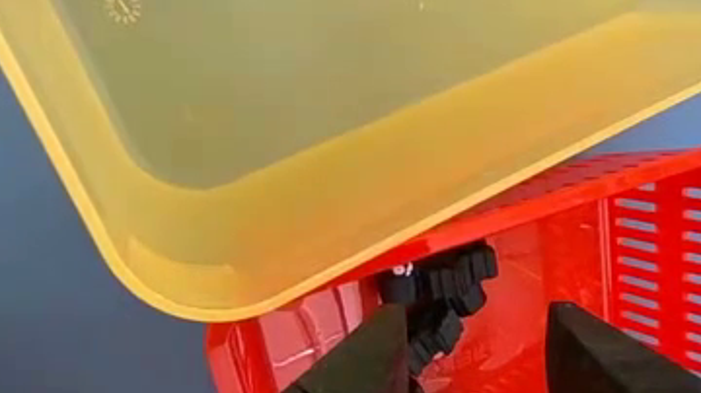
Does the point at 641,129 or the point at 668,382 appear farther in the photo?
the point at 641,129

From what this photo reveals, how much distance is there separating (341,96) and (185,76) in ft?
0.128

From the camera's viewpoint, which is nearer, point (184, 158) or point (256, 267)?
point (256, 267)

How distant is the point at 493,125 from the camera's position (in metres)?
0.148

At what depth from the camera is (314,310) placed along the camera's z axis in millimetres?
179

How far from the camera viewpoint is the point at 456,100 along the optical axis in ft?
0.580

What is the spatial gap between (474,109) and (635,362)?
0.326ft

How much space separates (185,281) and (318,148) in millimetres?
68

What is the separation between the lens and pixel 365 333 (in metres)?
0.091

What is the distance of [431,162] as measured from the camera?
0.139 m

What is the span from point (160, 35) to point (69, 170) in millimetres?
71

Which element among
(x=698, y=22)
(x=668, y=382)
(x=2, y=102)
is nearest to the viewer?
(x=668, y=382)

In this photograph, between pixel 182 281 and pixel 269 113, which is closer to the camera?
pixel 182 281

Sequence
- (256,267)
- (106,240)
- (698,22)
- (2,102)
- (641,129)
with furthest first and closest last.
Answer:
(641,129) → (698,22) → (2,102) → (256,267) → (106,240)

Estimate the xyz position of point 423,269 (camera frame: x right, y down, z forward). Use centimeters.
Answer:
(2.1, 2.1, 17.6)

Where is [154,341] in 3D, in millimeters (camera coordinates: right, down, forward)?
(-49, 37, 166)

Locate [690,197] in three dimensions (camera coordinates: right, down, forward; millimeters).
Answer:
(102, 0, 181)

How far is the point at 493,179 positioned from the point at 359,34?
2.74 inches

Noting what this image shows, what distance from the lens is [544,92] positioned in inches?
6.28

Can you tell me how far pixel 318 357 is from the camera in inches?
7.18

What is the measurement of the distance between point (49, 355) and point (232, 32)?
0.089m

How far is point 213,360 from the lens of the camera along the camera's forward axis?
0.375 ft

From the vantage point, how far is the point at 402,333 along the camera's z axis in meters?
0.091
